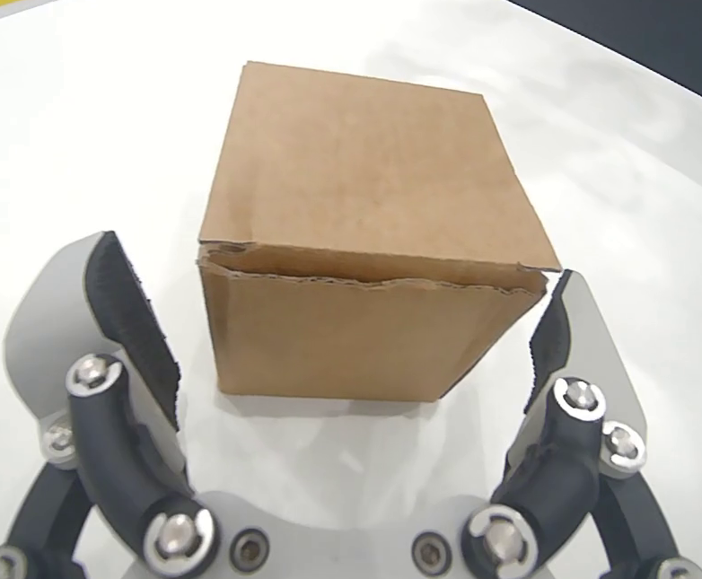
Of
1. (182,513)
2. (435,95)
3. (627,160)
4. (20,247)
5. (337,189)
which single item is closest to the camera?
(182,513)

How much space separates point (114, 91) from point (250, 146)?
18.5cm

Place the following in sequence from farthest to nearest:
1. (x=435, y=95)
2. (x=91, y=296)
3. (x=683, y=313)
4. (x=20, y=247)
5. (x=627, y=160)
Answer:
(x=627, y=160), (x=683, y=313), (x=20, y=247), (x=435, y=95), (x=91, y=296)

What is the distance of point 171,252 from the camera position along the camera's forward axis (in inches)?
7.28

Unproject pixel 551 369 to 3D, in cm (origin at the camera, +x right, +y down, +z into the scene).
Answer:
(4.5, 1.8, 9.8)

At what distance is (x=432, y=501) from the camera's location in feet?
0.50

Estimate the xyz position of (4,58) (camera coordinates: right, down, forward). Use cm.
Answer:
(-20.9, -13.8, 23.2)

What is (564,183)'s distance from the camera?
0.26 meters

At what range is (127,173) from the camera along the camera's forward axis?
204 millimetres

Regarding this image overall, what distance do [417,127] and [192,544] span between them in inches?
4.55

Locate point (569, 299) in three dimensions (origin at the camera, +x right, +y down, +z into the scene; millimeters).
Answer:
(54, 2, 107)

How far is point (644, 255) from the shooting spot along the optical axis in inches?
9.25

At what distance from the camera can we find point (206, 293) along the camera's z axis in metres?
0.10

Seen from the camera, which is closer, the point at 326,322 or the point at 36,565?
the point at 36,565

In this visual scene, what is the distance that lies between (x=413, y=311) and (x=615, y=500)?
0.06 meters

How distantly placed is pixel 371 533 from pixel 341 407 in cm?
10.1

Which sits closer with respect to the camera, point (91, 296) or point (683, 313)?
point (91, 296)

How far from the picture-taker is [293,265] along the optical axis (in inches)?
3.83

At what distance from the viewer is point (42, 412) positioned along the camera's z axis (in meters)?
0.08

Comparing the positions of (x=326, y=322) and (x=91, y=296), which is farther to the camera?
(x=326, y=322)

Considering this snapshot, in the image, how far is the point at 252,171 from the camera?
0.340 ft

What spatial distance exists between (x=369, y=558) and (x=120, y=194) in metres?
0.20

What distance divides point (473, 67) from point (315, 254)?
28.9 centimetres
